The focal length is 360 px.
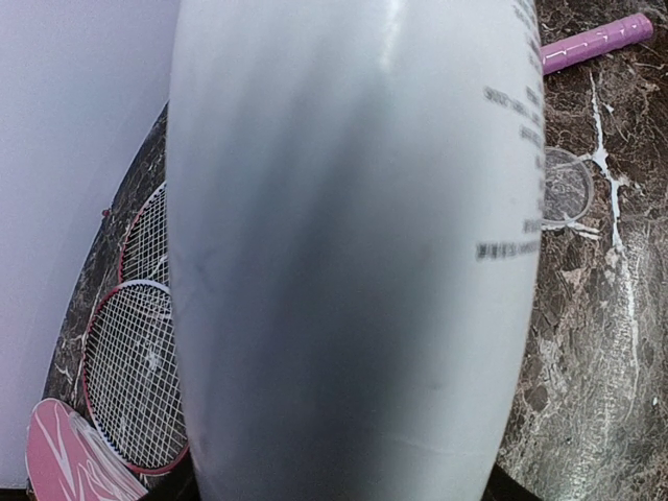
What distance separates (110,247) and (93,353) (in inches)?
5.81

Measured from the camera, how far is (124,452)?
0.30 metres

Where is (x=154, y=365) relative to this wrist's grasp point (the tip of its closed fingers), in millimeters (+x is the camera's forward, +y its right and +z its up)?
(232, -176, -62)

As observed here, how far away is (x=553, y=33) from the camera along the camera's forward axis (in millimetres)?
270

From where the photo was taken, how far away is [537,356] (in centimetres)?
19.8

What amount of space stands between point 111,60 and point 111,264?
0.32 meters

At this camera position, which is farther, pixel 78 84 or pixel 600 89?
pixel 78 84

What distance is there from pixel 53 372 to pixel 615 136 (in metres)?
0.74

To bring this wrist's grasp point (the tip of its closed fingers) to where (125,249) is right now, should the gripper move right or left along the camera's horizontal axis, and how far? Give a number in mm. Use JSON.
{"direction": "left", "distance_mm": 258}

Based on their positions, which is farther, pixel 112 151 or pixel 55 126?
pixel 112 151

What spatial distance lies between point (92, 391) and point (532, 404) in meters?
0.46

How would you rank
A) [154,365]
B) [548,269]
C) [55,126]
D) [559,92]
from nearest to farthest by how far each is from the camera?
[548,269] < [559,92] < [154,365] < [55,126]

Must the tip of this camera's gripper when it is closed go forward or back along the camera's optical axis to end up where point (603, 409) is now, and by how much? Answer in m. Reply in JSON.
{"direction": "forward", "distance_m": 0.072}

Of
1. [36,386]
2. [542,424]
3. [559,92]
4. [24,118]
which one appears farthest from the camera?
[36,386]

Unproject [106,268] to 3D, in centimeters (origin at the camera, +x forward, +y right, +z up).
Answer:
(42.5, -29.6, -2.3)

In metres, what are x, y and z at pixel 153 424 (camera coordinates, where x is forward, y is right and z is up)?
(0.302, -0.171, -0.172)

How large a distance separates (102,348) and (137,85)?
412 millimetres

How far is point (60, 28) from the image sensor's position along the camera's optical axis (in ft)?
1.15

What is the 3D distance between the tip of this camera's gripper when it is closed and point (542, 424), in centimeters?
17.0

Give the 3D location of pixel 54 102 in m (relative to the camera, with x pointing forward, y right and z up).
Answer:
(0.385, -0.392, 0.216)

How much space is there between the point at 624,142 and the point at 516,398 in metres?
0.22

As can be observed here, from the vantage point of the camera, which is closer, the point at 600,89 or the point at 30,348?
the point at 600,89

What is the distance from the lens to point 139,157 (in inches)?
19.40

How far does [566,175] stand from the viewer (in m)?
0.23

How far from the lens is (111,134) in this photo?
0.48 metres

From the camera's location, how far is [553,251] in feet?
0.70

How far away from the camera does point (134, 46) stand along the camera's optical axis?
0.46 metres
